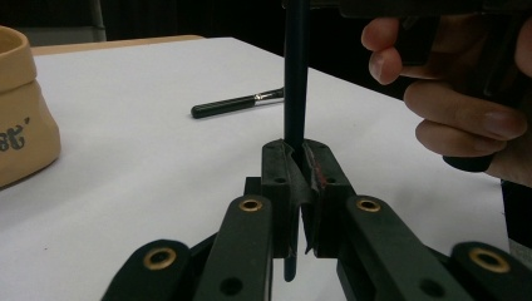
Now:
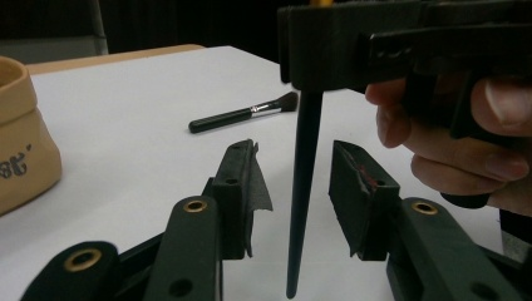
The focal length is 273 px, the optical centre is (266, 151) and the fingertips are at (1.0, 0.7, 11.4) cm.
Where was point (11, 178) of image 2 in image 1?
[8, 152]
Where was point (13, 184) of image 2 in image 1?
[10, 158]
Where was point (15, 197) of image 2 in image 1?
[12, 172]
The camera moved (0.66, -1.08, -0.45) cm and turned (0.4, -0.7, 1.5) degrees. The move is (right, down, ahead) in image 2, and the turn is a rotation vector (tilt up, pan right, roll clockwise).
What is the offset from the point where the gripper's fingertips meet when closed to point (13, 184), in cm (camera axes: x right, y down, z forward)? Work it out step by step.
In image 1: (10, 158)
Lens distortion: small
Without the rotation = (10, 158) rotated by (-0.4, 0.7, -1.5) degrees = (16, 166)
Shift in y = 166 - 184 = -18 px
Pixels from centre = 166 - 151 = 15 px
Depth = (focal length × move down - pixels from centre × move ahead) / shift = (273 × (-1.08) - 15 × (-0.45)) / (-18) = (-294.84 - (-6.75)) / (-18) = -288.09 / (-18) = 16.0 cm
Right of the camera ≈ -15.0 cm
Down from the camera ≈ 2.0 cm
From the fingertips = (right, down, depth) - fingertips = (-15.0, 2.0, 16.0) - (1.0, 0.7, 11.4) = (-16.0, 1.3, 4.6) cm
Between the fingers? no
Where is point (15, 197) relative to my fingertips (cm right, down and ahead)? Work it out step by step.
In image 1: (12, 172)
Lens distortion: small
Without the rotation = (12, 172) rotated by (-0.4, 0.7, -1.5) degrees = (19, 180)
Shift in y = 180 - 197 = -17 px
Pixels from centre = 180 - 151 = 29 px
Depth = (focal length × move down - pixels from centre × move ahead) / shift = (273 × (-1.08) - 29 × (-0.45)) / (-17) = (-294.84 - (-13.05)) / (-17) = -281.79 / (-17) = 16.6 cm
Right of the camera = (x - centre x) × depth / focal length = (15 - 266) × 16.6 / 273 = -15.3 cm
Down from the camera = (y - centre y) × depth / focal length = (197 - 151) × 16.6 / 273 = 2.8 cm
From the fingertips = (right, down, depth) - fingertips = (-15.3, 2.8, 16.6) - (1.0, 0.7, 11.4) = (-16.3, 2.1, 5.2) cm
Between the fingers? no
